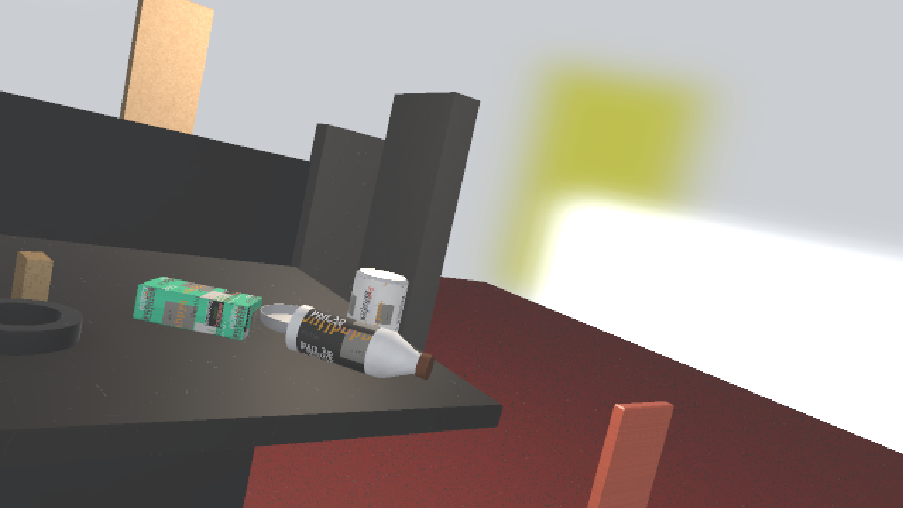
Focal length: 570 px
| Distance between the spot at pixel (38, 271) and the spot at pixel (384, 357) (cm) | 40 |
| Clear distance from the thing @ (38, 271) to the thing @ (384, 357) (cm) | 27 |
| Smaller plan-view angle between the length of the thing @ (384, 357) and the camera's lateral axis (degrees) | 15 |
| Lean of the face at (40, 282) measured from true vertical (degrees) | 0 |
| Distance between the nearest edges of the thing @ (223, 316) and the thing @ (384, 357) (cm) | 6 |
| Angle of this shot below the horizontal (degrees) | 6 |
